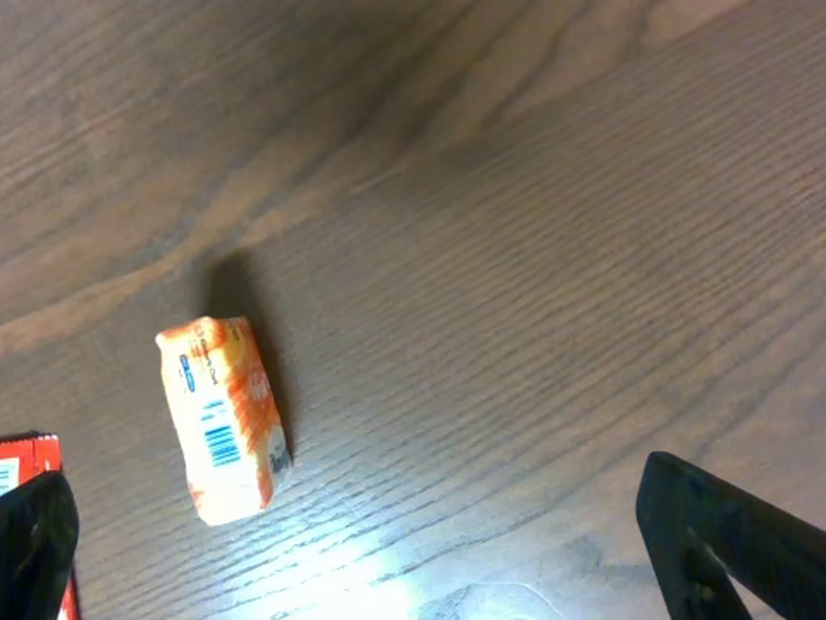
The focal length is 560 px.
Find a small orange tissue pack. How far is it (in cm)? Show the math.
Pixel: (224, 414)
Edges: (201, 318), (250, 514)
Apparent span = sqrt((250 - 201)^2 + (514 - 318)^2) = 202 px
True span: about 7.4 cm
Depth = focal length * true span / apparent span = 560 * 7.4 / 202 = 20.5 cm
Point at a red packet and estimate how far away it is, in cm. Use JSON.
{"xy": [23, 457], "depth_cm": 26.6}
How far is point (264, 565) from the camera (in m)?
0.26
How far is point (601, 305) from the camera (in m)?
0.25
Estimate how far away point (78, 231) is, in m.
0.27
